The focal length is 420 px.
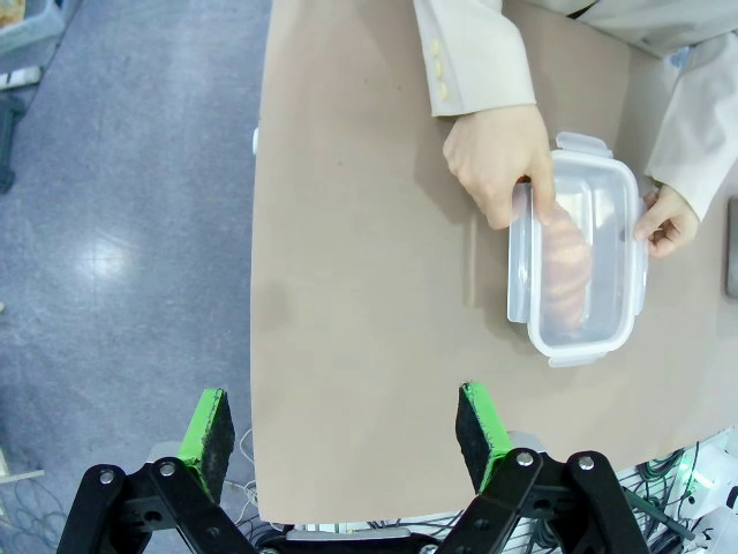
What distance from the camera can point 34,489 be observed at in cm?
123.6

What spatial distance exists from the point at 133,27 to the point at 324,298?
137.3 centimetres

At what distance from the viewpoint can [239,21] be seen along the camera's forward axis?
115.5 cm

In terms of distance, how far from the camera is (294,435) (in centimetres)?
39.9

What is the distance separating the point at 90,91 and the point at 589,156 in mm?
1467

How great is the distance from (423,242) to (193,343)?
107.7cm

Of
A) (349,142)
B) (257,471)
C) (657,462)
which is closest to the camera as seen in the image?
(349,142)

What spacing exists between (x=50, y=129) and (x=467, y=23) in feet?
4.772

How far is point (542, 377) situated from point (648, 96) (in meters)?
0.395

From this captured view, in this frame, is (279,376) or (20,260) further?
(20,260)

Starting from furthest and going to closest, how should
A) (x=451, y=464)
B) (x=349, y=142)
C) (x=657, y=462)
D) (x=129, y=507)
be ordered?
1. (x=657, y=462)
2. (x=451, y=464)
3. (x=349, y=142)
4. (x=129, y=507)

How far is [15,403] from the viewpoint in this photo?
1.188m

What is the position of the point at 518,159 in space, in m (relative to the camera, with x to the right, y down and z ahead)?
(0.129, -0.103, 0.316)

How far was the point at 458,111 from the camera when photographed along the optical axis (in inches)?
12.79

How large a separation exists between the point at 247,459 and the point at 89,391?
0.617m

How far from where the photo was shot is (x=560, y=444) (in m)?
0.457

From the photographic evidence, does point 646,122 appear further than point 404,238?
Yes

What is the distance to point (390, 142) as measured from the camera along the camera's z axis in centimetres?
37.8

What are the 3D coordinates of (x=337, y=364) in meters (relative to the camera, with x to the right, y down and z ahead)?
(-0.022, 0.075, 0.397)

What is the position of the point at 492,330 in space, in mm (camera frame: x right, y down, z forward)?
(138, 46, 419)

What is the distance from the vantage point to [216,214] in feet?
4.029

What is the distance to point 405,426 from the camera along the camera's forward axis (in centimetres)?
41.7

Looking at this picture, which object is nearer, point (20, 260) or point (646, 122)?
point (646, 122)
